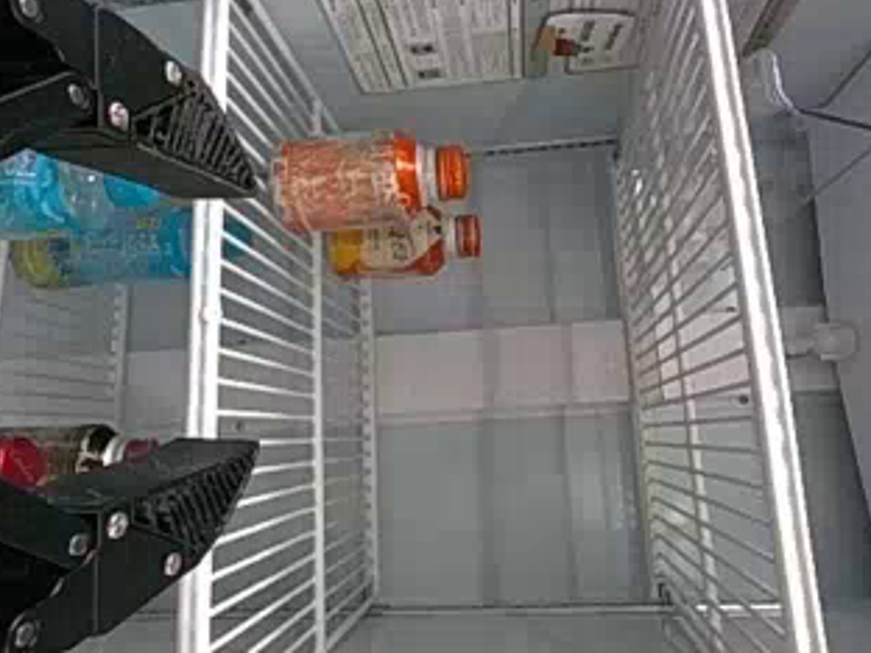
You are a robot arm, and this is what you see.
Measured end to end, the bottle at (353, 182) is approximately 13.0 centimetres.
The bottle at (353, 182) appears at a camera distance of 39.8 centimetres.
For the bottle at (353, 182), the width is 5.9 centimetres.
